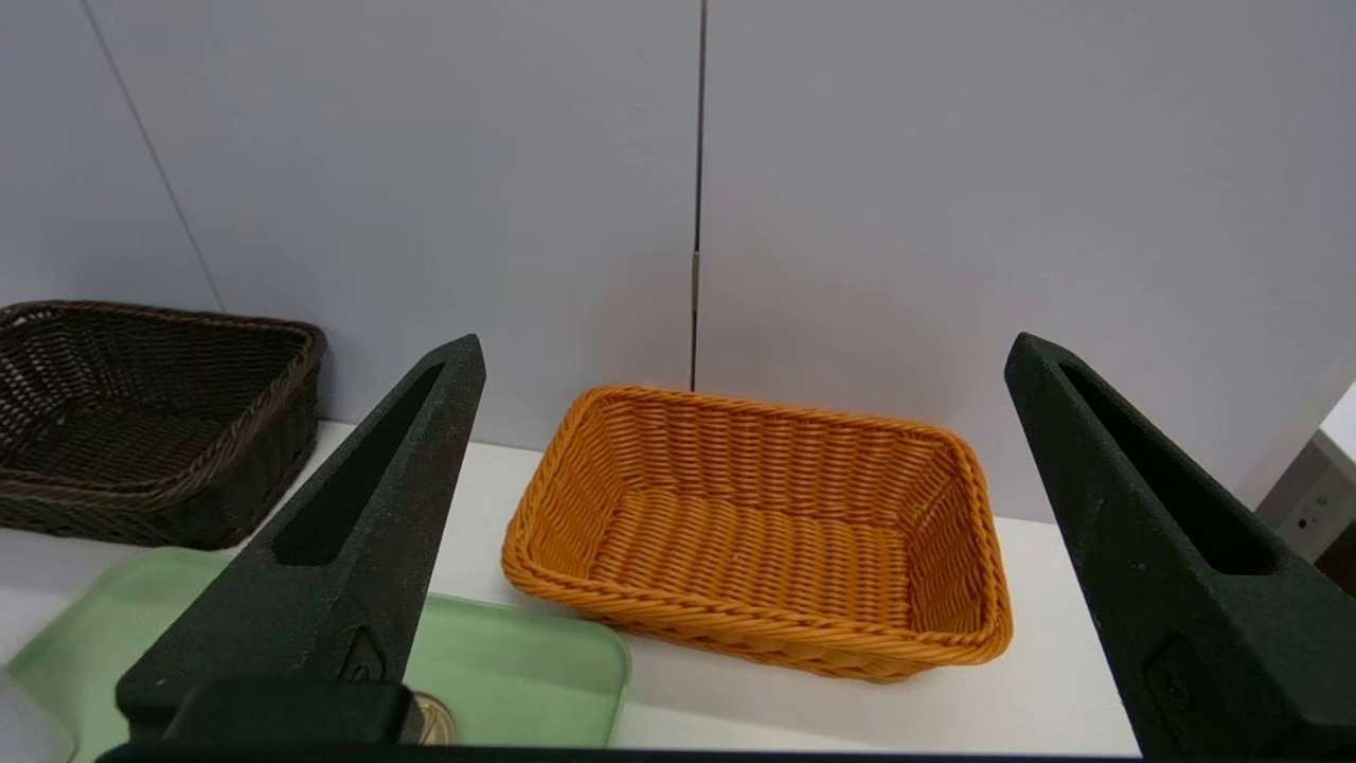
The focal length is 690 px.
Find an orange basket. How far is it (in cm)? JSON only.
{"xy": [763, 530], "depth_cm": 53.2}
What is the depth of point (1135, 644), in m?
0.081
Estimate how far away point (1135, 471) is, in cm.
8.6
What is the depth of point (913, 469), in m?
0.515
